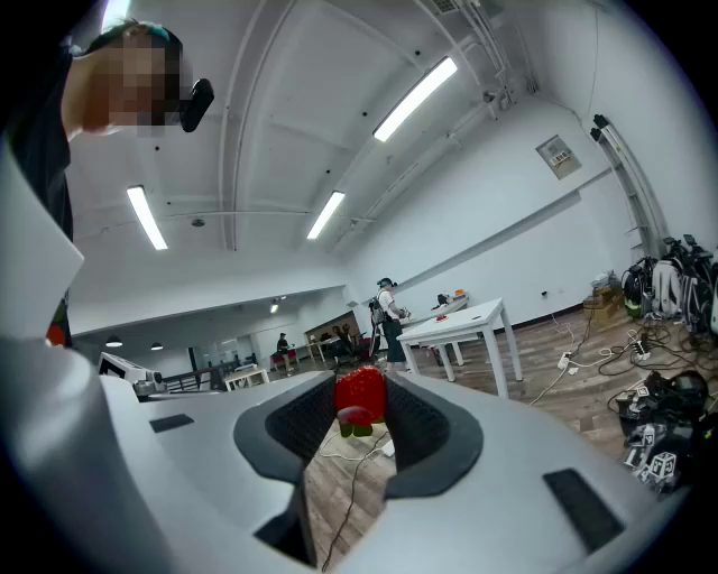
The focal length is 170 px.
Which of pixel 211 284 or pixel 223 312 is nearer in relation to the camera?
pixel 211 284

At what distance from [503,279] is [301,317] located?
230.20 inches

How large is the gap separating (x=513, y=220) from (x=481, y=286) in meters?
1.122

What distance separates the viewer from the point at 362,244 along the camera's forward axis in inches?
166.61

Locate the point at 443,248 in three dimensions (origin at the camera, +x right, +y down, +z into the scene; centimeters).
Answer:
(144.4, -66.4, 271.9)

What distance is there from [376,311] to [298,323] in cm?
428.0

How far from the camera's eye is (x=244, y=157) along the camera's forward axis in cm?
162.1

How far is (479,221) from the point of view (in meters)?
2.178

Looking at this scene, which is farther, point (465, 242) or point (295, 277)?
point (295, 277)

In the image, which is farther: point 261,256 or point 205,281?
point 261,256

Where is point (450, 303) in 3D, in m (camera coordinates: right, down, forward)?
(1.557, 0.286, 2.713)

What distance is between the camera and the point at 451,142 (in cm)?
207.5

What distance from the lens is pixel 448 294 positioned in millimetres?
2712

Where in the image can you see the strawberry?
(361,396)

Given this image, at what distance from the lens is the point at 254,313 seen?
5396 mm

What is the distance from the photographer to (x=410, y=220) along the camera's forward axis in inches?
122.80

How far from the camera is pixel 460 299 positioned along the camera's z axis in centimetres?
252.5

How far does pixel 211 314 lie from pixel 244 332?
1268mm
